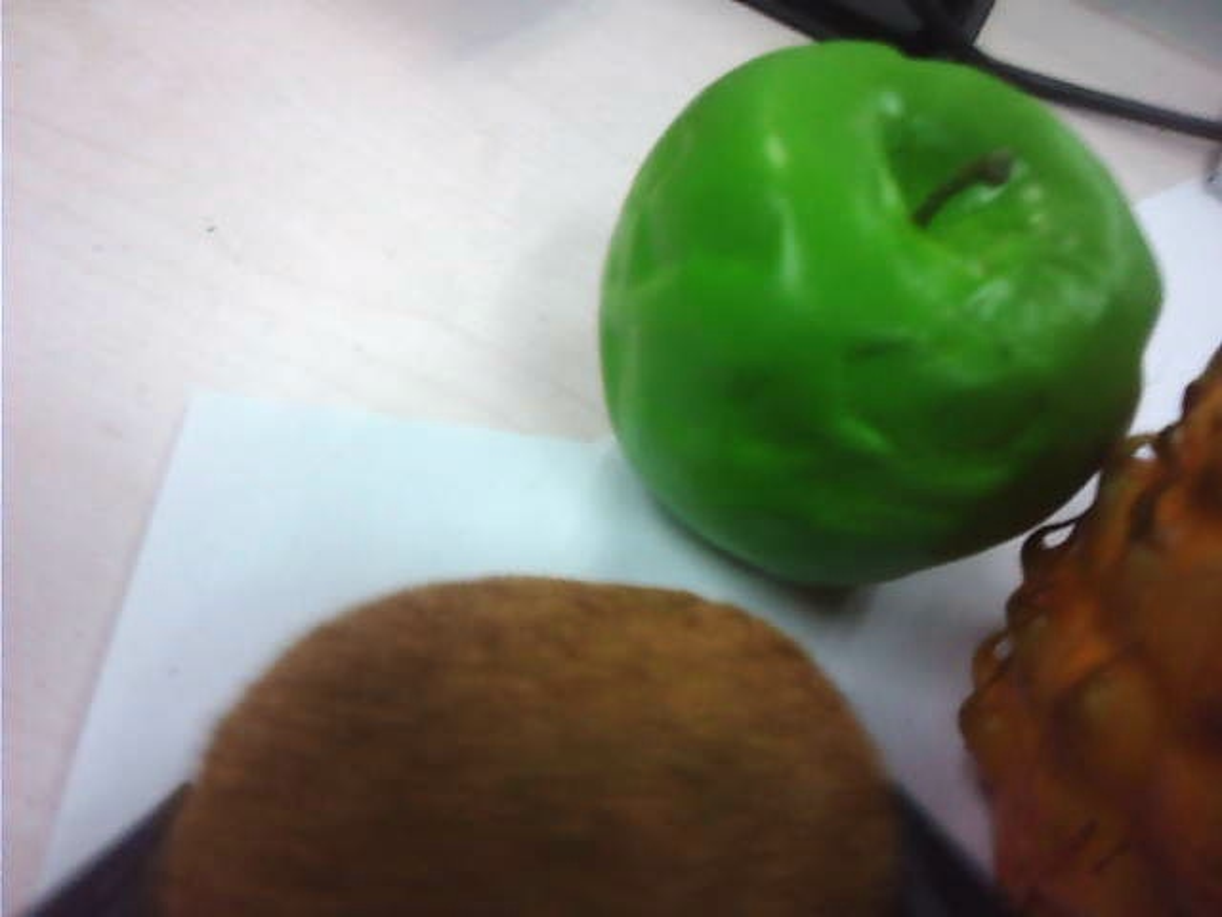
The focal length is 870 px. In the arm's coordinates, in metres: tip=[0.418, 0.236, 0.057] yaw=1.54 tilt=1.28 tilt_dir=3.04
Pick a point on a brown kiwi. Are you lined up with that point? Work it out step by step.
Brown kiwi: pixel (526, 755)
Spot straight below the gripper: (541, 794)
Error right in the image ≈ -0.004 m
Error up in the image ≈ -0.004 m
Image right, in the arm's axes = (cos(yaw), sin(yaw)) = (cos(1.54), sin(1.54)) = (0.031, 1.000)
Image up, in the arm's axes = (-sin(yaw), cos(yaw)) = (-1.000, 0.031)
Move = error right × image right + error up × image up = -0.004 × (0.031, 1.000) + (-0.004) × (-1.000, 0.031) = (0.004, -0.004) m
Target = tip + move = (0.418, 0.236) + (0.004, -0.004) = (0.422, 0.232) m
Length of the move = √(0.004² + (-0.004)²) = 0.006 m
Lined up (within 0.02 m)? 0.006 < 0.02, so yes
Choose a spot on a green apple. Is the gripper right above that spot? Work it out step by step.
Green apple: pixel (871, 306)
Spot straight below the gripper: (541, 794)
Error right in the image ≈ 0.028 m
Error up in the image ≈ 0.044 m
Image right, in the arm's axes = (cos(yaw), sin(yaw)) = (cos(1.54), sin(1.54)) = (0.031, 1.000)
Image up, in the arm's axes = (-sin(yaw), cos(yaw)) = (-1.000, 0.031)
Move = error right × image right + error up × image up = 0.028 × (0.031, 1.000) + 0.044 × (-1.000, 0.031) = (-0.043, 0.029) m
Target = tip + move = (0.418, 0.236) + (-0.043, 0.029) = (0.375, 0.265) m
Length of the move = √((-0.043)² + 0.029²) = 0.052 m
Lined up (within 0.02 m)? 0.052 ≥ 0.02, so no
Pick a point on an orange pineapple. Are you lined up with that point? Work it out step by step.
Orange pineapple: pixel (1117, 707)
Spot straight below the gripper: (541, 794)
Error right in the image ≈ 0.059 m
Error up in the image ≈ 0.008 m
Image right, in the arm's axes = (cos(yaw), sin(yaw)) = (cos(1.54), sin(1.54)) = (0.031, 1.000)
Image up, in the arm's axes = (-sin(yaw), cos(yaw)) = (-1.000, 0.031)
Move = error right × image right + error up × image up = 0.059 × (0.031, 1.000) + 0.008 × (-1.000, 0.031) = (-0.006, 0.059) m
Target = tip + move = (0.418, 0.236) + (-0.006, 0.059) = (0.412, 0.295) m
Length of the move = √((-0.006)² + 0.059²) = 0.059 m
Lined up (within 0.02 m)? 0.059 ≥ 0.02, so no
